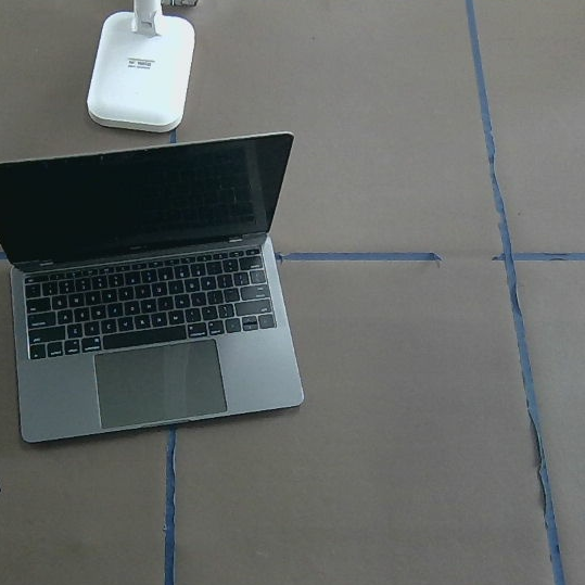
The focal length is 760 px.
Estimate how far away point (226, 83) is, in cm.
98.5
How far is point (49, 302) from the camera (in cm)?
86.3
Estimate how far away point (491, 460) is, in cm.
81.8
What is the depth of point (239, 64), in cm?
100.1
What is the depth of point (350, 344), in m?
0.860
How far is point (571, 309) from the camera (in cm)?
87.5
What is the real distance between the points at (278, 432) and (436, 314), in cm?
23.6
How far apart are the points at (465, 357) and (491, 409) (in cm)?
6.5
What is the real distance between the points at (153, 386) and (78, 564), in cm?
20.1
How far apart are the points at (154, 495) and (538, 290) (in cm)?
50.7
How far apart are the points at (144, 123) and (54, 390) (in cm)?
35.9
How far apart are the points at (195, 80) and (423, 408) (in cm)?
50.6
